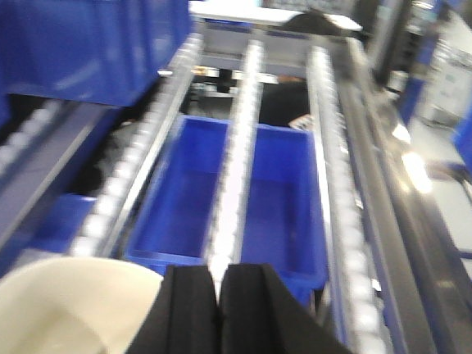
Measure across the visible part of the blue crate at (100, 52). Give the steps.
Real size ≈ 28.7 cm
Edges: (3, 52), (174, 52)
Apparent size = 174 − 3 = 171 px
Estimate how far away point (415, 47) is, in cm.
84.1
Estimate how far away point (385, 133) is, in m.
0.666
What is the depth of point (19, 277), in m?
0.273
